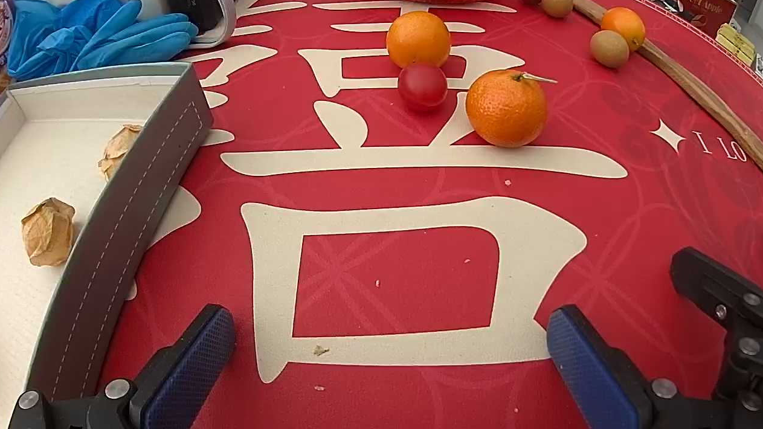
Q1. From the camera's view, would pushing the small red cherry tomato seen at (x=421, y=86) on its left side make it slide toward the small brown kiwi-like fruit seen at (x=609, y=48)?
A1. yes

Q2. Would the NumPy slice img[:, :img.shape[1] // 2] include the small brown kiwi-like fruit seen at (x=609, y=48)?
A2. no

